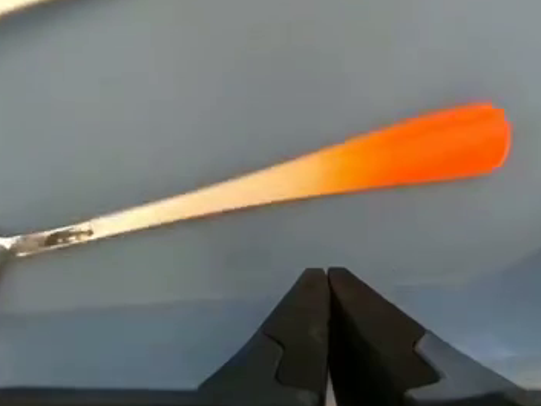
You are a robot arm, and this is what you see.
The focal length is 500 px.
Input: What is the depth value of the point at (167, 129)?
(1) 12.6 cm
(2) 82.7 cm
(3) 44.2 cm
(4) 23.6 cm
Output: (1)
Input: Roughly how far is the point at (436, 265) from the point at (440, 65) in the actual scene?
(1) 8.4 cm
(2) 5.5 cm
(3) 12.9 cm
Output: (2)
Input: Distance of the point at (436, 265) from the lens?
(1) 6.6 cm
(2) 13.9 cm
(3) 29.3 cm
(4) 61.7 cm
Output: (2)
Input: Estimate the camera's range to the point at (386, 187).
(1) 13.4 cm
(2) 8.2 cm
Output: (1)
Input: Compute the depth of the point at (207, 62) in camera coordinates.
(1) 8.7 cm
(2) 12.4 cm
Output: (2)
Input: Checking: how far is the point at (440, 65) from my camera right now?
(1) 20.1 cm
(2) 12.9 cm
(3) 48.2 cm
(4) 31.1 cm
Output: (2)
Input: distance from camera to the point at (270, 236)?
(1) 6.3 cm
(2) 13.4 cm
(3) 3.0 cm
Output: (2)
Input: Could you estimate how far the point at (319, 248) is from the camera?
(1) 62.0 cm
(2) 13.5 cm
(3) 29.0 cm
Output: (2)
